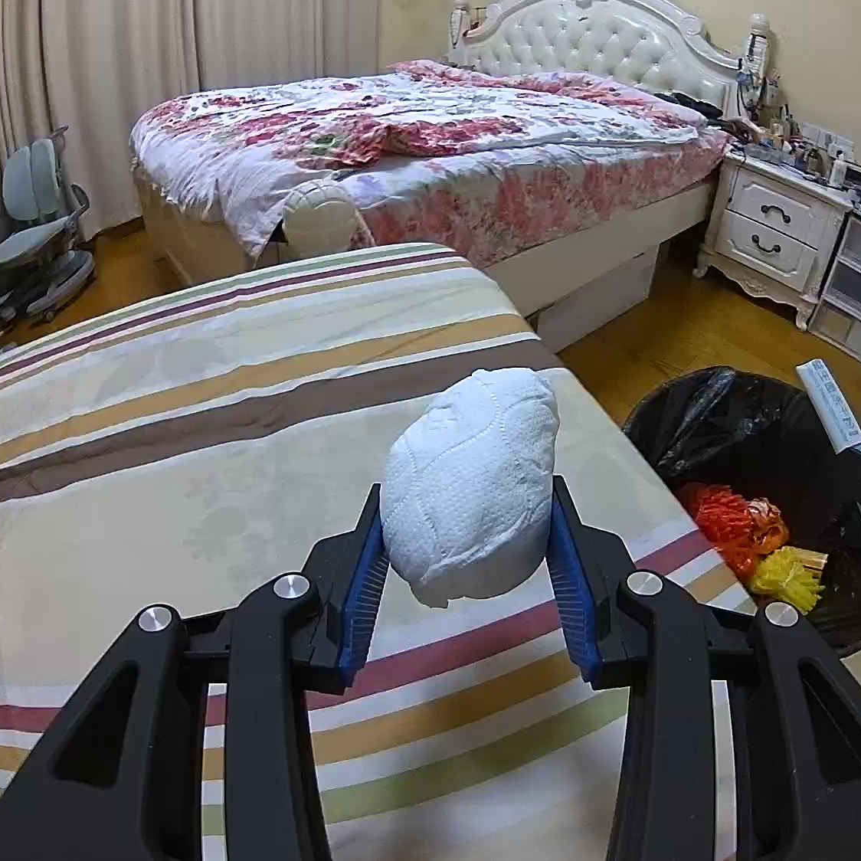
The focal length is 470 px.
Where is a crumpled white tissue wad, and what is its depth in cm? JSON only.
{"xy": [472, 490], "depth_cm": 9.9}
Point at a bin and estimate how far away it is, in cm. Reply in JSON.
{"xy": [713, 417], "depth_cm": 37.2}
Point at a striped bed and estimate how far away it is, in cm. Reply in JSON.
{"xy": [154, 448], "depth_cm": 20.8}
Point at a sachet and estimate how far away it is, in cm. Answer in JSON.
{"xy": [832, 406], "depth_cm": 15.8}
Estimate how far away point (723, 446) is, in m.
0.367
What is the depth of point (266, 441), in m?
0.217
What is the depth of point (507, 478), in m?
0.101
